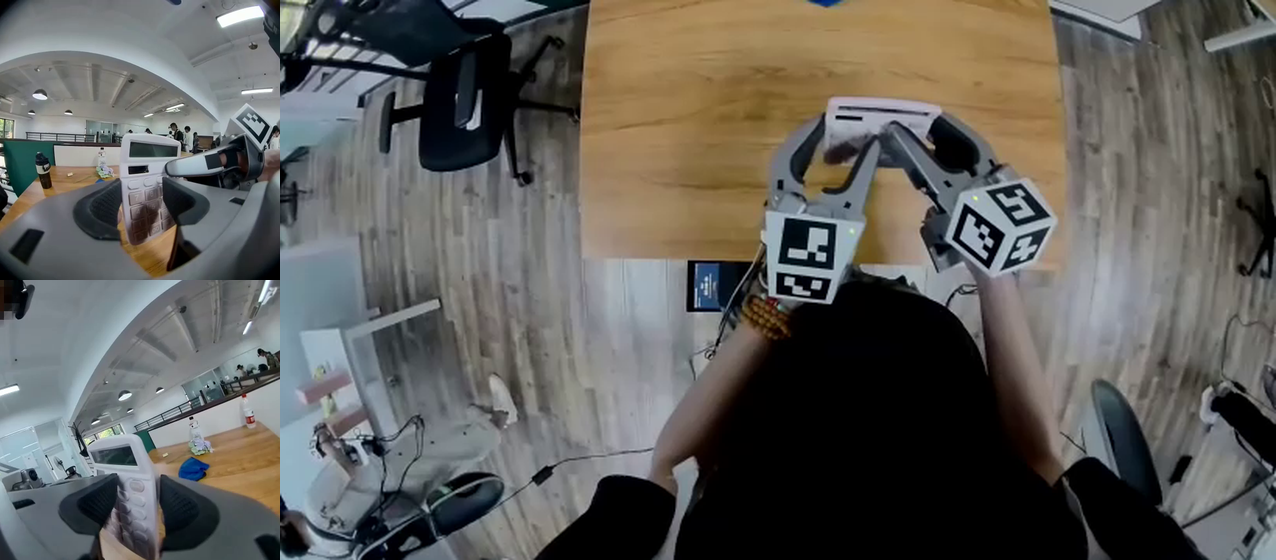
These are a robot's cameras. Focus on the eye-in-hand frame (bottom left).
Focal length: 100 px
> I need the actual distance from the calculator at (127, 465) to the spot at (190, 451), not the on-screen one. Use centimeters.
around 67.6 cm
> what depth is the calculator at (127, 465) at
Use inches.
around 3.6 in
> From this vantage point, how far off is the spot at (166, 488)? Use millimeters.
around 74 mm
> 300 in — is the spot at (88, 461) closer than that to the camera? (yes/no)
yes
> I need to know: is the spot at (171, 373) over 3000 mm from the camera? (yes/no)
yes
